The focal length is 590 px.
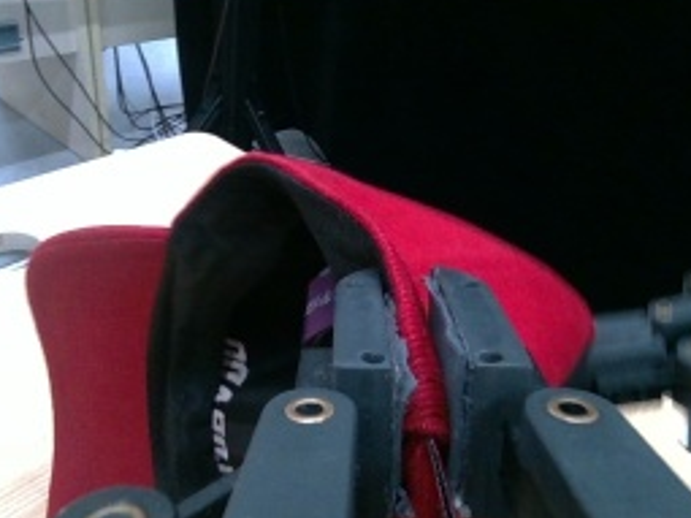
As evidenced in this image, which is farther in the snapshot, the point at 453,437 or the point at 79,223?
the point at 79,223

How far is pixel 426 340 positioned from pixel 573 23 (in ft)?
3.14

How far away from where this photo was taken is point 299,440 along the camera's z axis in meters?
0.06

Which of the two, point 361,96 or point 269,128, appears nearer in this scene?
point 361,96

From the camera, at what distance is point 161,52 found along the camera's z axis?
5.352ft

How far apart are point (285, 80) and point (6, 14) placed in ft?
1.94

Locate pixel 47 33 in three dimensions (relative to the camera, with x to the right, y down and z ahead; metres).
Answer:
(-0.653, -0.492, 1.306)

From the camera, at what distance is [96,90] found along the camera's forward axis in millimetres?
1433

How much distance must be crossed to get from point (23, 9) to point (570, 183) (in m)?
1.16

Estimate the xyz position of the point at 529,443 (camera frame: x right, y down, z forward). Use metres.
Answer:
(0.021, 0.021, 0.065)

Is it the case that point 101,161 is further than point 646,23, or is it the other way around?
point 646,23

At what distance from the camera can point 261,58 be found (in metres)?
1.40

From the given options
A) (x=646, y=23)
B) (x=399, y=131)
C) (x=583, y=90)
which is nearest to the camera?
(x=646, y=23)

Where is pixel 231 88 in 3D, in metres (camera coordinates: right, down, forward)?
(-0.256, -0.384, 1.343)

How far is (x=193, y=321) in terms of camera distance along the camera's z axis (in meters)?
0.16

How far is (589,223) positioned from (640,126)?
7.10 inches

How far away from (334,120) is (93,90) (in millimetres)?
598

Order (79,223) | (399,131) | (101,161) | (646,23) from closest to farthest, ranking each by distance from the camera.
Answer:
(79,223)
(101,161)
(646,23)
(399,131)

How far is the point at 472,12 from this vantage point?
1.01m

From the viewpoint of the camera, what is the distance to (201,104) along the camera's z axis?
1389mm

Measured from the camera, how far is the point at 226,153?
0.59 meters

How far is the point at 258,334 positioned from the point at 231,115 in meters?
1.30

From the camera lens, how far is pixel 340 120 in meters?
1.32
